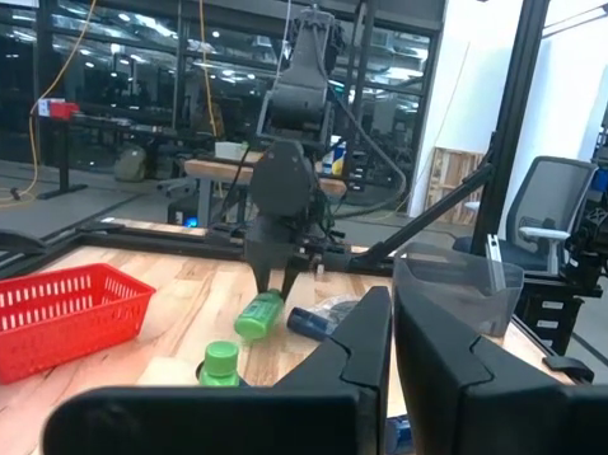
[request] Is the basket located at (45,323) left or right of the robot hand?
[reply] Left.
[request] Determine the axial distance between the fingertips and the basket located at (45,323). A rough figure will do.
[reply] 21 centimeters.
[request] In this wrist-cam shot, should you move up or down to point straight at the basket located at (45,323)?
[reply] Down.
